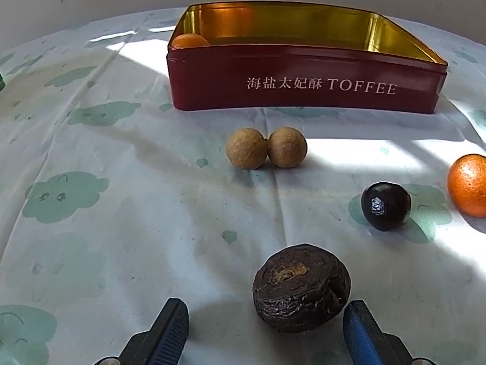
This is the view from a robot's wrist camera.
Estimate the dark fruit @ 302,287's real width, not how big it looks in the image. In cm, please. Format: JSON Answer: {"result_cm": 3.7}
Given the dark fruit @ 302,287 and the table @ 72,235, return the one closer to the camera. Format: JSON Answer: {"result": "dark fruit"}
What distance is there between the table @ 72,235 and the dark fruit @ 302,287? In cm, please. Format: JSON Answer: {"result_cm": 12.8}
